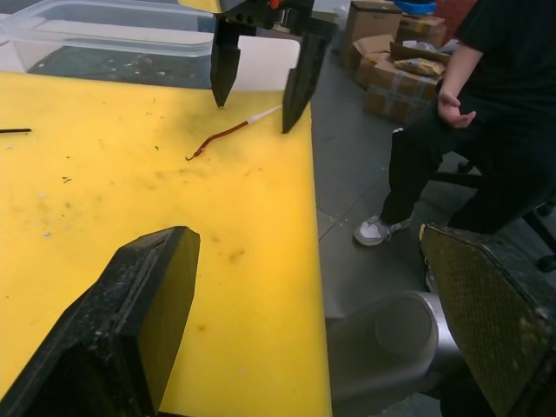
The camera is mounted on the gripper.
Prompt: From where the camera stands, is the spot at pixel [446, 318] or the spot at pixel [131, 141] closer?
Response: The spot at pixel [446, 318].

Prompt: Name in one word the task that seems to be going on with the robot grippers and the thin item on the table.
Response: Grasping

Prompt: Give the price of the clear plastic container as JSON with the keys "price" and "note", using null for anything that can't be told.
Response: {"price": null, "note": "The photo doesn't show what the container cost."}

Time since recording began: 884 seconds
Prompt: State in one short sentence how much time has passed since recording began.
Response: 884 seconds have passed since recording began.

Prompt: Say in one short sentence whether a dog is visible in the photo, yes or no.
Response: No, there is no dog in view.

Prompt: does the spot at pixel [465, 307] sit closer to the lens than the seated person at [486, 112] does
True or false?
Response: True.

